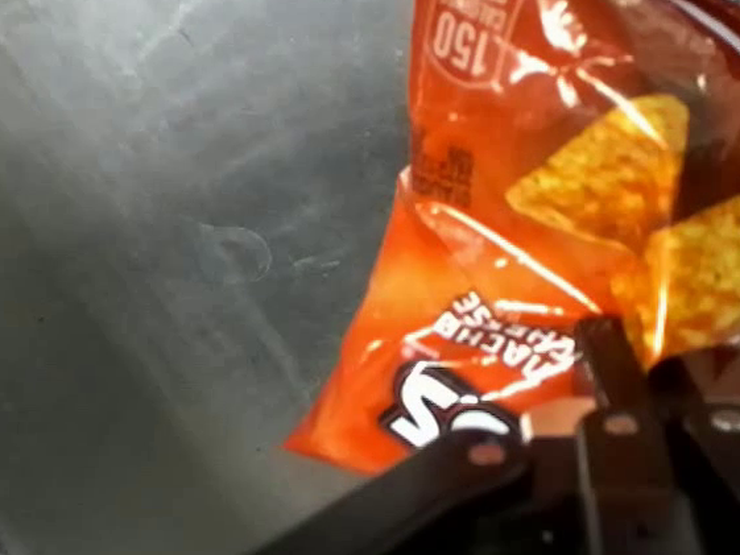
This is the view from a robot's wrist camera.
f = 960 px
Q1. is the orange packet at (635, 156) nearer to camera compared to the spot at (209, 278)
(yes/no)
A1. Yes.

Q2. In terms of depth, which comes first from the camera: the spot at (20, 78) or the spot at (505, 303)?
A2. Comparing the spot at (20, 78) with the spot at (505, 303), the nearer to the camera is the spot at (505, 303).

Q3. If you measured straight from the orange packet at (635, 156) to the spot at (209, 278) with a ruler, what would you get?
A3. The estimated distance from the spot at (209, 278) to the orange packet at (635, 156) is 25.4 cm.

